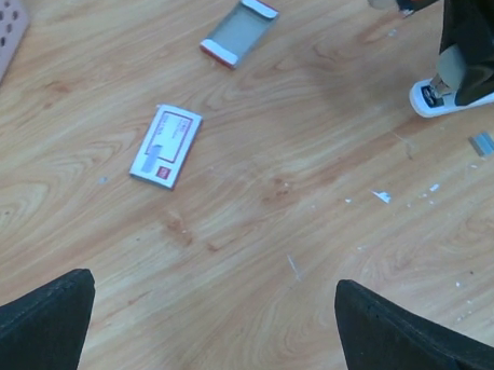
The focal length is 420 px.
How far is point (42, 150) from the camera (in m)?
0.374
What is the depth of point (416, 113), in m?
0.357
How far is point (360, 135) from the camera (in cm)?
35.5
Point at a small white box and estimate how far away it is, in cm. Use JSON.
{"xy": [175, 127], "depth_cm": 35.4}
